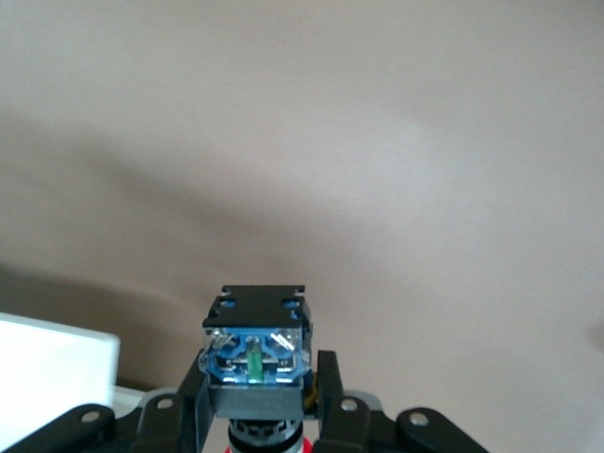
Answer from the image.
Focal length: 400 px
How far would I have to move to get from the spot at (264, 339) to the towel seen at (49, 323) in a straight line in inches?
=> not in this picture
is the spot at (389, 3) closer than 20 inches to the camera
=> yes
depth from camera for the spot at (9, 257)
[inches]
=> 15.4 inches
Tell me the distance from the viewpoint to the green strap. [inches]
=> not in view
